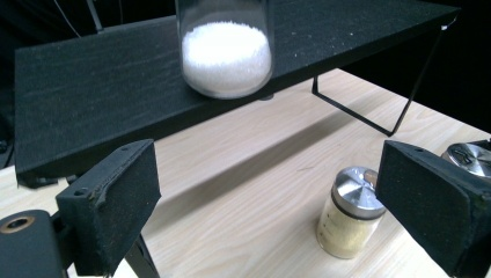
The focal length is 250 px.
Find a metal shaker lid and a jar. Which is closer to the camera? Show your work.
Metal shaker lid: at (357, 202), depth ≈ 24.1 cm
Jar: at (226, 34), depth ≈ 14.3 cm
Comparison: 14.3 < 24.1
Closer to the camera: jar
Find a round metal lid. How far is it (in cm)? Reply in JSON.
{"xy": [468, 155], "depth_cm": 28.3}
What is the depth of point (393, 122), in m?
0.506
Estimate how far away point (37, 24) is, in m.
1.646
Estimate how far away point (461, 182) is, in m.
0.064
